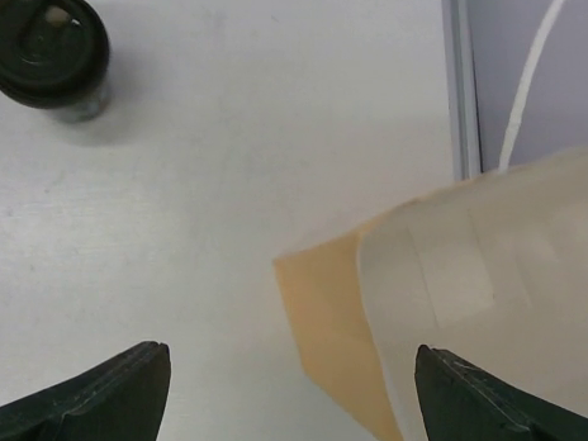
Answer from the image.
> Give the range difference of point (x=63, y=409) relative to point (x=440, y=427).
Approximately -1.3 in
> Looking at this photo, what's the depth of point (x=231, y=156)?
Approximately 18.5 in
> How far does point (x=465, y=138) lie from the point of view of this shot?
Approximately 20.7 in
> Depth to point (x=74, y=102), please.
Approximately 14.5 in
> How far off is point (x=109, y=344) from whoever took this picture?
Approximately 17.2 in
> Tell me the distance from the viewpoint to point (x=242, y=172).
Approximately 18.6 in
